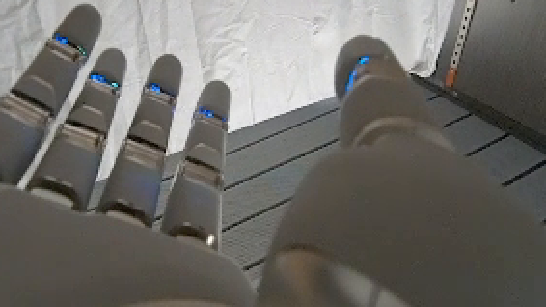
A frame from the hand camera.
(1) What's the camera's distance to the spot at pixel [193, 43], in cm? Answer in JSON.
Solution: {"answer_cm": 95.3}
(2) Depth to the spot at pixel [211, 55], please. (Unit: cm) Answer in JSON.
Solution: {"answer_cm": 99.8}
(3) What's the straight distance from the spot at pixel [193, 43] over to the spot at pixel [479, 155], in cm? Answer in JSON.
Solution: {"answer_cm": 177.0}
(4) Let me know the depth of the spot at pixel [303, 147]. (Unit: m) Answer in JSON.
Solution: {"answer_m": 2.298}
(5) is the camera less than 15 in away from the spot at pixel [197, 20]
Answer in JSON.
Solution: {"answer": false}
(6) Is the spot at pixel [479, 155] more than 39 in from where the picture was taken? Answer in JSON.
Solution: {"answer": true}
